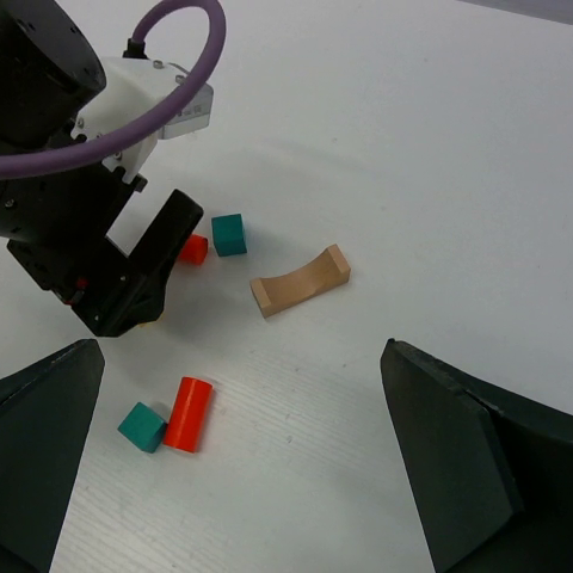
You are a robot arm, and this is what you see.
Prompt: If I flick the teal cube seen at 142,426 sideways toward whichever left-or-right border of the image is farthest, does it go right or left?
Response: right

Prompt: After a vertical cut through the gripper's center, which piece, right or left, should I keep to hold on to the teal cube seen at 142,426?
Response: left

